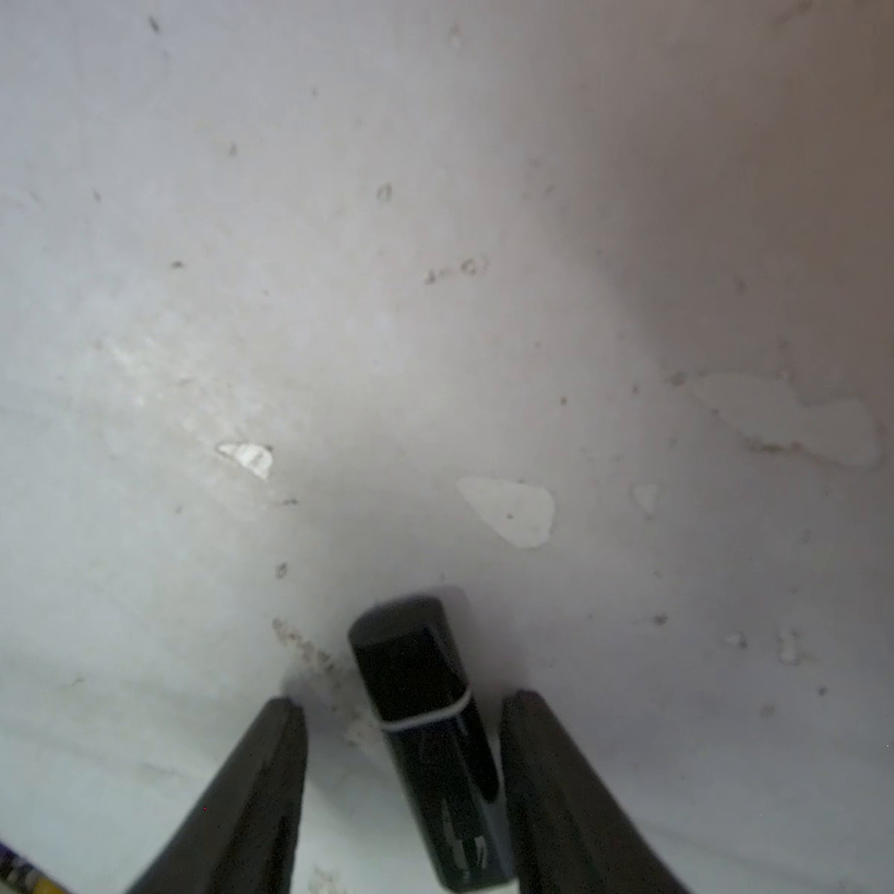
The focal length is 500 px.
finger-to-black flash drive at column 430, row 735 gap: 1.1 cm.
